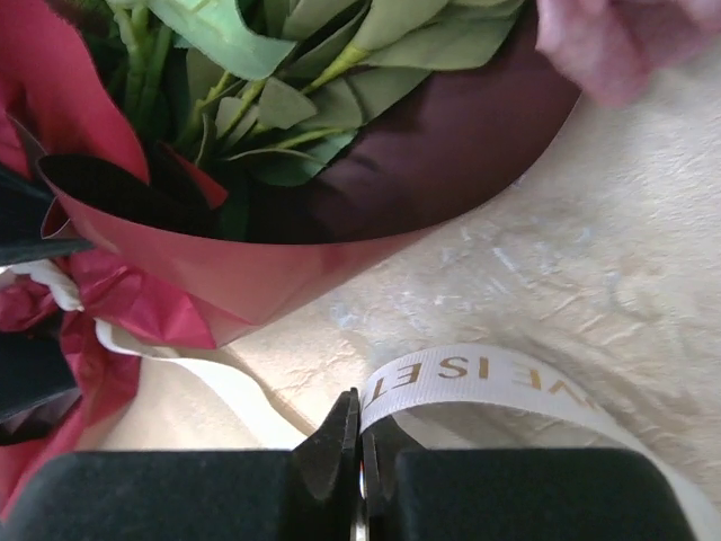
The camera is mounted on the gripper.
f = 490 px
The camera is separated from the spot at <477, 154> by 12 centimetres.
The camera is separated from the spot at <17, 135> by 16 centimetres.
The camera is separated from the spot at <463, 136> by 12 centimetres.
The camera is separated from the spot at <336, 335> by 17 centimetres.
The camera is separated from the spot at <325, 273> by 12 centimetres.
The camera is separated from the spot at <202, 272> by 12 centimetres.
